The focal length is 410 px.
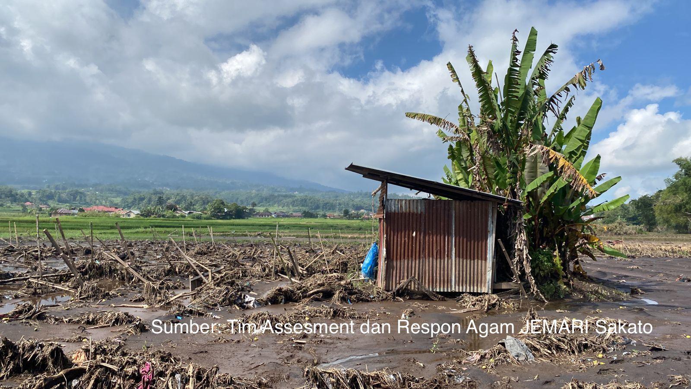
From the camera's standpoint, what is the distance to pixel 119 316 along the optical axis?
8.00m

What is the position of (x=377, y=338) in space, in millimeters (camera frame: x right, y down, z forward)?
(559, 2537, 7160)

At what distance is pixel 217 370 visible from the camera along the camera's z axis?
4.96m

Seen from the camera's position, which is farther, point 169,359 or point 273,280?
point 273,280

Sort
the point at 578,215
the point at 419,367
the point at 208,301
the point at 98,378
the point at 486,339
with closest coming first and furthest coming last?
1. the point at 98,378
2. the point at 419,367
3. the point at 486,339
4. the point at 208,301
5. the point at 578,215

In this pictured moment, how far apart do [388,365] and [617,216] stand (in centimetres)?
7478

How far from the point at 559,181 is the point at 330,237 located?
2959 cm

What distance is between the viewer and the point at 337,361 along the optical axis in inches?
235

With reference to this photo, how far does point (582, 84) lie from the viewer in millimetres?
11117

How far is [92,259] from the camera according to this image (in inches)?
536

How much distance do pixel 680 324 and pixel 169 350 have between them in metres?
9.57

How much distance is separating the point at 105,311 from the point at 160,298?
1182mm

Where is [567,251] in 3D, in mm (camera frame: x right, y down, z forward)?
(6265, 1617, 11484)

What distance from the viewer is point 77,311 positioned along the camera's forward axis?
902 centimetres

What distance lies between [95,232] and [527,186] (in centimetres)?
3801

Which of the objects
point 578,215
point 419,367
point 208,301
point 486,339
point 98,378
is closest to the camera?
point 98,378

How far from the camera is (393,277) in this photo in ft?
34.1

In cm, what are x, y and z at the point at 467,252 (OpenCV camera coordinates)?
(310, 146, 1031)

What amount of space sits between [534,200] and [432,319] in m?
5.11

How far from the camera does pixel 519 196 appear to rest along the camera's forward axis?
1115cm

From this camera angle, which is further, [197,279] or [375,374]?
[197,279]

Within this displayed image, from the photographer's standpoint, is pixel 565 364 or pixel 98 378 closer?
pixel 98 378

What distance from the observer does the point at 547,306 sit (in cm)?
975
